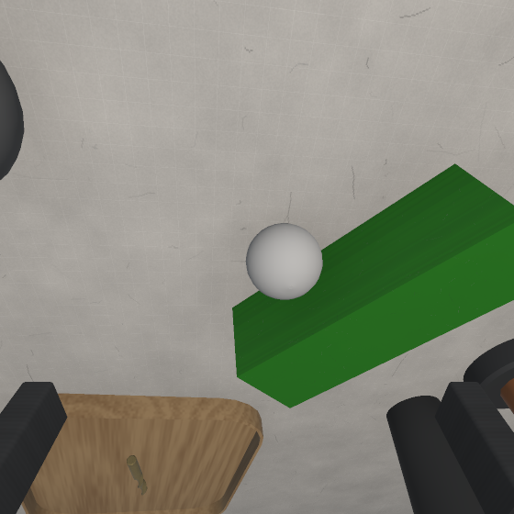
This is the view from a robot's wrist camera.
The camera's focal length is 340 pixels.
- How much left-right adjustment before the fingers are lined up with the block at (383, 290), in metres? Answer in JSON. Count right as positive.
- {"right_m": 0.060}
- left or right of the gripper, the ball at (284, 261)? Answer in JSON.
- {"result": "right"}
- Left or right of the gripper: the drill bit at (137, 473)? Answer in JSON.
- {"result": "left"}
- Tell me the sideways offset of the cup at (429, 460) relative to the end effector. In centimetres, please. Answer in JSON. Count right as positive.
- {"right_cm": 14.7}
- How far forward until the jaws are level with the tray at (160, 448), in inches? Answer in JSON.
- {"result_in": 5.2}
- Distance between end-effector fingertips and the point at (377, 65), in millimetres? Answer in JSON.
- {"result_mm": 139}
